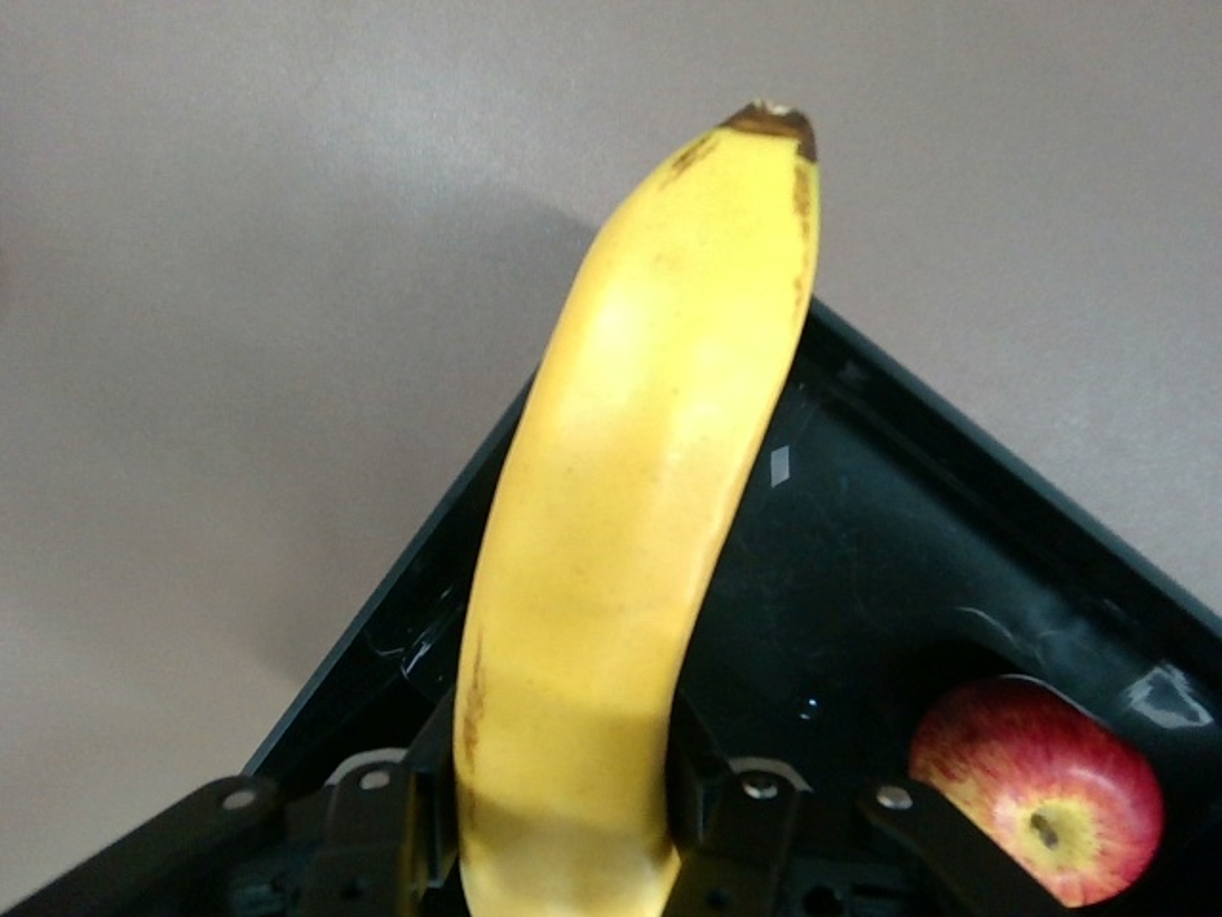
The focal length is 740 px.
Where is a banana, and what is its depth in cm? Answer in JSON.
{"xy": [669, 354], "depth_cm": 10.0}
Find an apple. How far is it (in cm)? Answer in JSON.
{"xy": [1062, 793], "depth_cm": 24.3}
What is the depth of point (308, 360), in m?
0.326
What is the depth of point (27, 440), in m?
0.355
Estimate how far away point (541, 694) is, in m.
0.110
